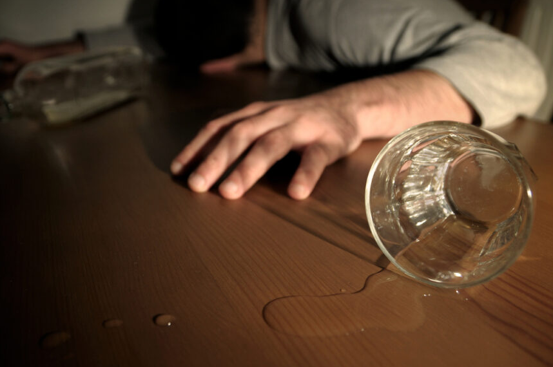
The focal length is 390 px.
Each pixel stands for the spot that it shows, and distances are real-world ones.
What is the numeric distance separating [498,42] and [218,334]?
0.71 m

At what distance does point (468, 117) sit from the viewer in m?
0.61

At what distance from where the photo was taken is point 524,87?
66 centimetres

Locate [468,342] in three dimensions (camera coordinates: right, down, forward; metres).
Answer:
(0.11, 0.09, 0.23)

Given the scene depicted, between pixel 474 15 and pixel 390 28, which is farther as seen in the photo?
pixel 474 15

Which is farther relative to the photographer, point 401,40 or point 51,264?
point 401,40

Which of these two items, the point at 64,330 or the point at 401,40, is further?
the point at 401,40

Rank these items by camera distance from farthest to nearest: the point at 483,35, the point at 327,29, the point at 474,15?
the point at 474,15 → the point at 327,29 → the point at 483,35

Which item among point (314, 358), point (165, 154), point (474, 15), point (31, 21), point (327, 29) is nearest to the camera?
point (314, 358)

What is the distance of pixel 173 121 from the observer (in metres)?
0.67

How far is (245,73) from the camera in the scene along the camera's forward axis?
1.11 m

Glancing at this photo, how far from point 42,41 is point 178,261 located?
136cm

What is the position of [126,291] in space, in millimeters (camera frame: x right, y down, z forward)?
(-104, 75, 267)

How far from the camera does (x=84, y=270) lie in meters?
0.29

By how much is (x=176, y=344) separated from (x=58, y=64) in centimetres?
71

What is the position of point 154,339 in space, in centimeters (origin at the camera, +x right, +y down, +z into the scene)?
(-7, 9, 23)

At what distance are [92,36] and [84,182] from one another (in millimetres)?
1005

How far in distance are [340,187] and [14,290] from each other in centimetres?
31

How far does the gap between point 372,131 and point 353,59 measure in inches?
15.5

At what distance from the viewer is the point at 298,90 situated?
34.1 inches

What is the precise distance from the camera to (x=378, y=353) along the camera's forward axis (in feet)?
0.74

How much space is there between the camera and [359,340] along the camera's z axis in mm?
233

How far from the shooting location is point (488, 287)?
0.28 metres
